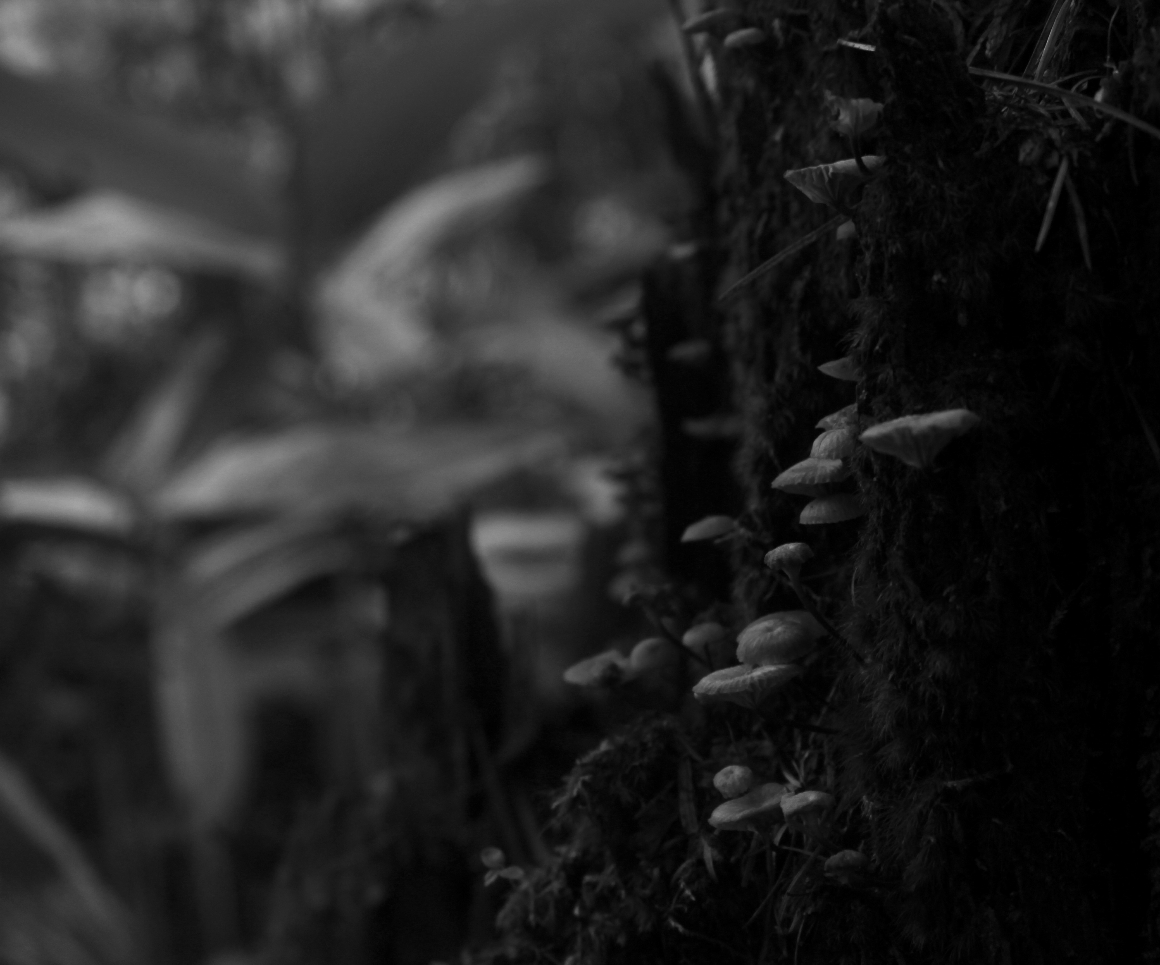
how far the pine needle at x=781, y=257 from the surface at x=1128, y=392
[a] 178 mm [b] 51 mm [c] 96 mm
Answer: [b]
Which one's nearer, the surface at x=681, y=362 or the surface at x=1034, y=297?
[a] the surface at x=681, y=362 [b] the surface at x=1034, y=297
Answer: [b]
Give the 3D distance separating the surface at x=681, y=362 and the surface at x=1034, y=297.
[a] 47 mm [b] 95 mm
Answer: [b]
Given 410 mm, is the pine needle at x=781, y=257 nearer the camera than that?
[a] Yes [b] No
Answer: [a]
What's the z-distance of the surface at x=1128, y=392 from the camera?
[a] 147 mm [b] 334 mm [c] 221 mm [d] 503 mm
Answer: [c]
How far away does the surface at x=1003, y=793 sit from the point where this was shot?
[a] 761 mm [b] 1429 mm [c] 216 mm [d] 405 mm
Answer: [c]
